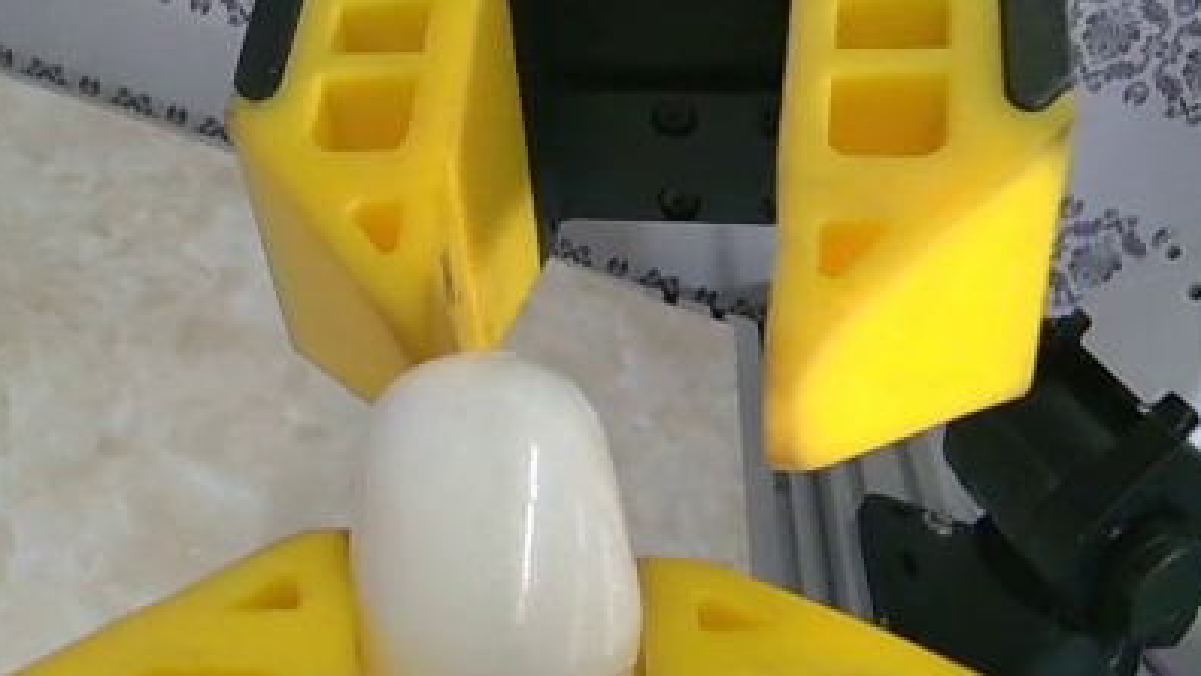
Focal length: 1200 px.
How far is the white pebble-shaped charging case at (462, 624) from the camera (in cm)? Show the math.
True size ≈ 1.8 cm
Endpoints: (359, 624), (638, 624)
Apparent size = 638 − 359 = 279 px
Depth = focal length × true size / apparent size = 1200 × 1.8 / 279 = 7.7 cm
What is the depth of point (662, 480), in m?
0.523
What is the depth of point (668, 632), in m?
0.078
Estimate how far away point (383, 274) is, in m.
0.110
